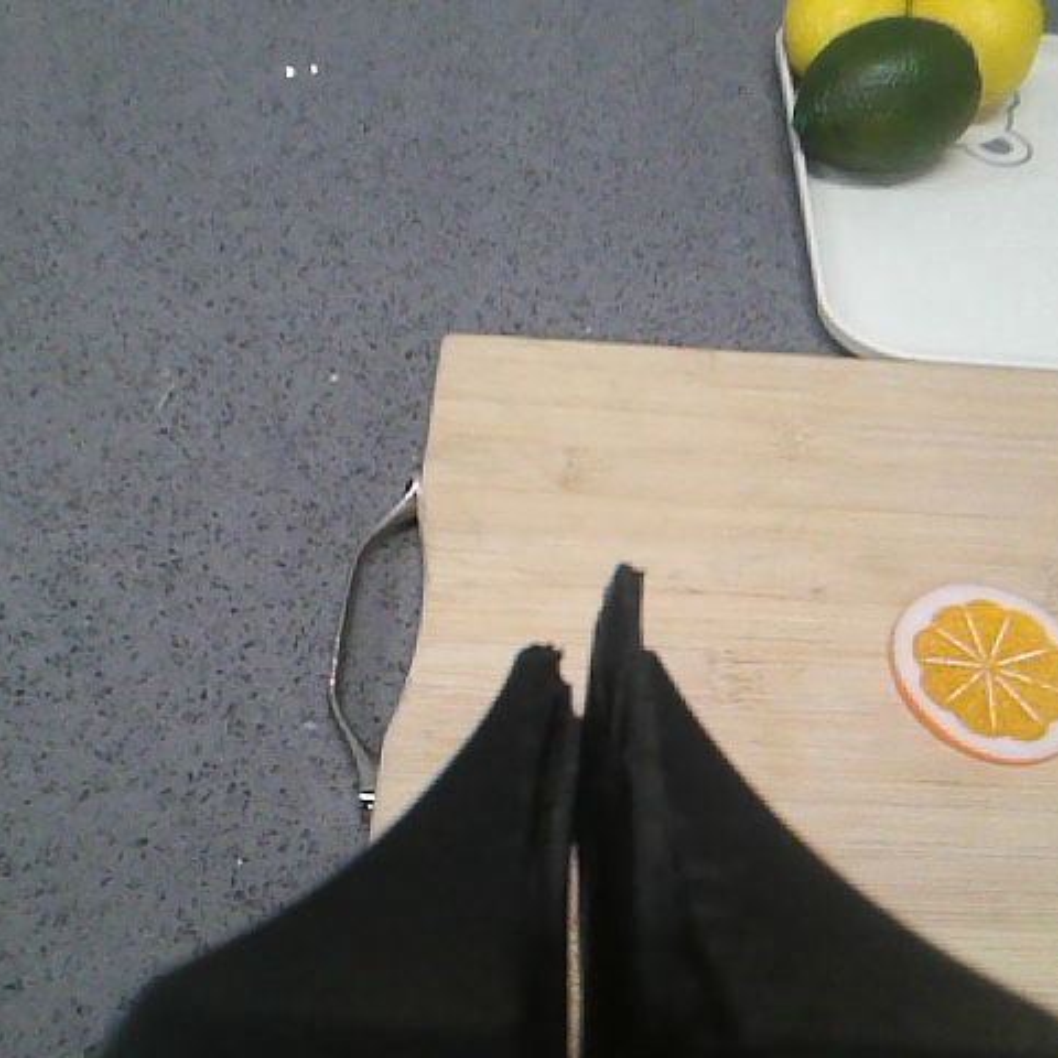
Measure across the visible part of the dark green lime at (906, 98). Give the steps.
Physical span ~ 7.7 cm
Endpoints: (805, 76), (975, 114)
Span in pixels = sqrt((975 - 805)**2 + (114 - 76)**2) = 174 px
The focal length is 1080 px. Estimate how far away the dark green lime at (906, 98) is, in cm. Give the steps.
Distance = focal length * physical span / span in pixels = 1080 * 7.7 / 174 = 47.8 cm
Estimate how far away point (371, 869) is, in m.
0.075
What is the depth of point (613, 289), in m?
0.439
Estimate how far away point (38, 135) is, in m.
0.469
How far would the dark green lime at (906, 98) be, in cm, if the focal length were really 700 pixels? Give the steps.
Distance = focal length * physical span / span in pixels = 700 * 7.7 / 174 = 31.0 cm
